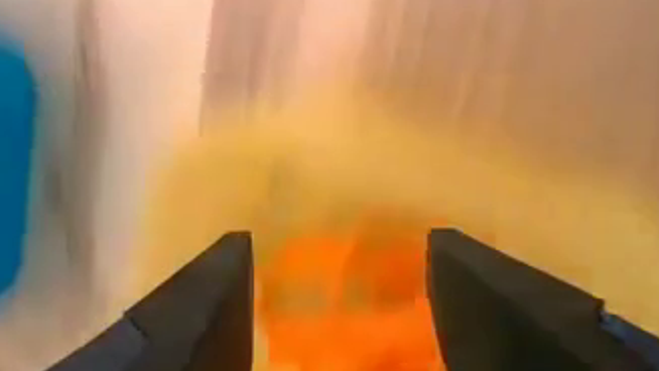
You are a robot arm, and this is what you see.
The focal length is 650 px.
[request] From where this photo was taken, how far away is the orange mass at (351, 365), in centimetres? Digits only.
[reply] 21.1
[request] Estimate the camera's range to the yellow basket at (573, 259). Use centimetres. Digits only.
[reply] 19.2
[request] Could you estimate how far the spot at pixel (633, 253) is from the camera, in centimetres? Digits only.
[reply] 18.6
[request] If you measured straight from the spot at pixel (647, 291) to the yellow basket at (573, 259) with a ruler, what would you get, in centimetres? Digits only.
[reply] 2.1
[request] Distance of the orange mass at (351, 365) relative to the spot at pixel (55, 83), in centimetres? Digits only.
[reply] 13.9
[request] Distance from the spot at pixel (262, 51) to the spot at pixel (633, 253), in centimetres? Digits only.
[reply] 11.9
